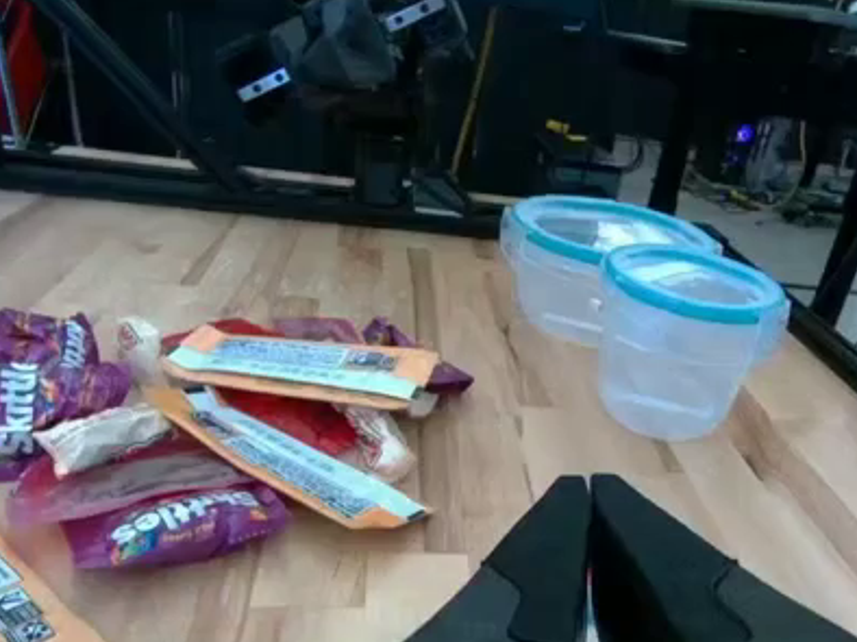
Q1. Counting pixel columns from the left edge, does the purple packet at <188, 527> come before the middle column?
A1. yes

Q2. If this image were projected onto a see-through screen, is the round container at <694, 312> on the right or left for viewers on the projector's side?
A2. right

